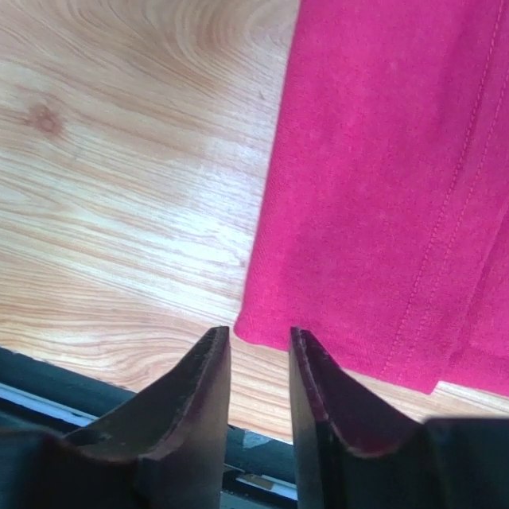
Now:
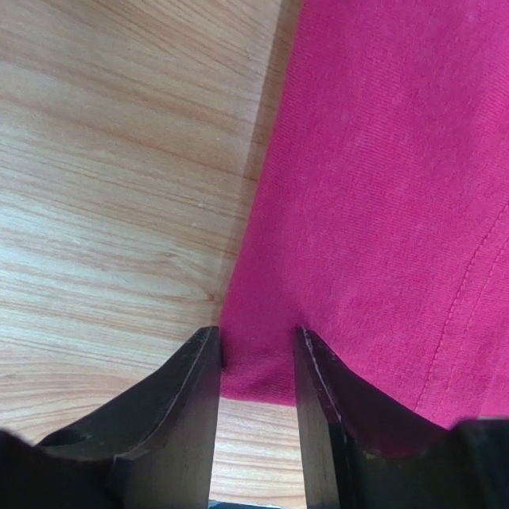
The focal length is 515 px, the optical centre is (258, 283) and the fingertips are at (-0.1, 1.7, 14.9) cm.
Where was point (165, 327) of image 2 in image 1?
[211, 284]
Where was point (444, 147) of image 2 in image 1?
[390, 155]
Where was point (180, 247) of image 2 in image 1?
[221, 226]
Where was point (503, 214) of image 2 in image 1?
[445, 208]
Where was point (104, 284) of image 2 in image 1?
[172, 250]
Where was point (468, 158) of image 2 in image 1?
[409, 162]
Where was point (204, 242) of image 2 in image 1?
[237, 223]
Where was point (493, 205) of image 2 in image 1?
[435, 200]
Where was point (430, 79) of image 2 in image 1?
[372, 107]
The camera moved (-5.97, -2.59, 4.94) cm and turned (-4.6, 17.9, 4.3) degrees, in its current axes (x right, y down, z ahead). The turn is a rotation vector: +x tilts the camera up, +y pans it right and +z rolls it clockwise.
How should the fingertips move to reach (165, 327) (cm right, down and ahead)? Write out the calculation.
Same point in image 1: (211, 284)
Lens distortion: small
Corrected for the turn = (211, 284) rotated by (4.6, -17.9, -4.3) degrees = (36, 251)
Shift in x = 36 − 165 = -129 px
Pixels from centre = 36 − 258 = -222 px
Depth = (focal length × move right − pixels from centre × move ahead) / shift = (515 × (-5.97) − (-222) × 4.94) / (-129) = (-3074.55 − (-1096.68)) / (-129) = -1977.87 / (-129) = 15.3 cm
Right of the camera = (x − centre x) × depth / focal length = (165 − 258) × 15.3 / 515 = -2.8 cm
Down from the camera = (y − centre y) × depth / focal length = (327 − 283) × 15.3 / 515 = 1.3 cm
Offset = (right, down, depth) − fingertips = (-2.8, 1.3, 15.3) − (-0.1, 1.7, 14.9) = (-2.7, -0.4, 0.4) cm
Would the fingertips close on that exact spot? maybe
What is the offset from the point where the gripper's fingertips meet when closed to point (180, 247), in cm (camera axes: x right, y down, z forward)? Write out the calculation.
Same point in image 1: (221, 226)
Lens distortion: small
Corrected for the turn = (221, 226) rotated by (4.6, -17.9, -4.3) degrees = (42, 187)
Shift in x = 42 − 180 = -138 px
Pixels from centre = 42 − 258 = -216 px
Depth = (focal length × move right − pixels from centre × move ahead) / shift = (515 × (-5.97) − (-216) × 4.94) / (-138) = (-3074.55 − (-1067.04)) / (-138) = -2007.51 / (-138) = 14.5 cm
Right of the camera = (x − centre x) × depth / focal length = (180 − 258) × 14.5 / 515 = -2.2 cm
Down from the camera = (y − centre y) × depth / focal length = (247 − 283) × 14.5 / 515 = -1.0 cm
Offset = (right, down, depth) − fingertips = (-2.2, -1.0, 14.5) − (-0.1, 1.7, 14.9) = (-2.1, -2.7, -0.4) cm
Would the fingertips close on that exact spot? no
